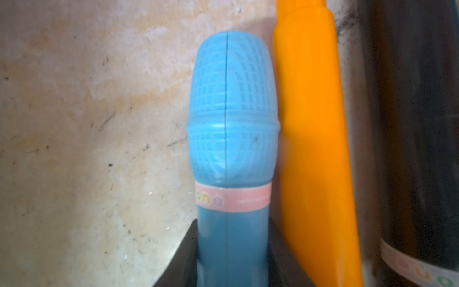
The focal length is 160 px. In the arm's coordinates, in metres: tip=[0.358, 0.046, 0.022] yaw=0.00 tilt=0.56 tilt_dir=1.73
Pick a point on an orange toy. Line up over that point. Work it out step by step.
Orange toy: pixel (313, 124)
Going straight down, the gripper lands at: (231, 233)
Error right in the picture ≈ 0.040 m
Error up in the picture ≈ 0.056 m
Picture right, in the arm's axes = (cos(yaw), sin(yaw)) = (cos(0.00), sin(0.00)) = (1.000, 0.000)
Picture up, in the arm's axes = (-sin(yaw), cos(yaw)) = (0.000, 1.000)
Move = error right × picture right + error up × picture up = 0.040 × (1.000, 0.000) + 0.056 × (0.000, 1.000) = (0.040, 0.056) m
New position = tip + move = (0.358, 0.046) + (0.040, 0.056) = (0.398, 0.102) m
Length of the move = √(0.040² + 0.056²) = 0.069 m
Lined up before the move (within 0.02 m)? 0.069 ≥ 0.02, so no
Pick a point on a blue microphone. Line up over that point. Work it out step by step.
Blue microphone: pixel (233, 107)
Going straight down, the gripper lands at: (231, 233)
Error right in the picture ≈ 0.004 m
Error up in the picture ≈ 0.060 m
Picture right, in the arm's axes = (cos(yaw), sin(yaw)) = (cos(0.00), sin(0.00)) = (1.000, 0.000)
Picture up, in the arm's axes = (-sin(yaw), cos(yaw)) = (0.000, 1.000)
Move = error right × picture right + error up × picture up = 0.004 × (1.000, 0.000) + 0.060 × (0.000, 1.000) = (0.004, 0.060) m
New position = tip + move = (0.358, 0.046) + (0.004, 0.060) = (0.362, 0.106) m
Length of the move = √(0.004² + 0.060²) = 0.060 m
Lined up before the move (within 0.02 m)? 0.060 ≥ 0.02, so no
